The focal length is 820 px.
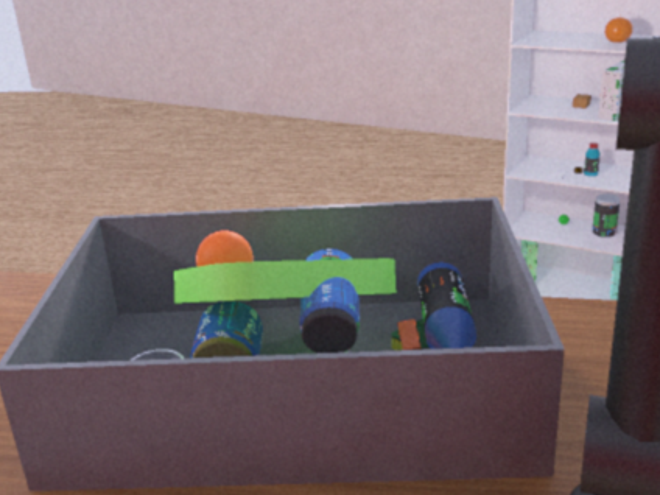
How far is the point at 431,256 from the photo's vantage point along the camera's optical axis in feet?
4.05

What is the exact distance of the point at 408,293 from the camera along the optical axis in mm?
1263

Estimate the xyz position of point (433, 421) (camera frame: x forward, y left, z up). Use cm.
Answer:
(88.4, -11.2, -18.8)

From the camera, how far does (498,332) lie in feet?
3.87

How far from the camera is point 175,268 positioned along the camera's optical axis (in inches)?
49.16

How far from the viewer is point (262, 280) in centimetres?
92.2

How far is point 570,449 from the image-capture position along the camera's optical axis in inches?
37.64

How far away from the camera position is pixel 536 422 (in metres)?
0.88

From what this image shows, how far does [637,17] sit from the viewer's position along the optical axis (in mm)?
2659

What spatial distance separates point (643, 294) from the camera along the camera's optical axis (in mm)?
708

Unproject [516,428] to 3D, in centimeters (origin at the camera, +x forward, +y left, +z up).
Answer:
(88.7, -20.1, -19.7)

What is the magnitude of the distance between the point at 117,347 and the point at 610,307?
2.420 ft

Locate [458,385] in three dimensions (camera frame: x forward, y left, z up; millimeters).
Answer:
(863, -135, -145)
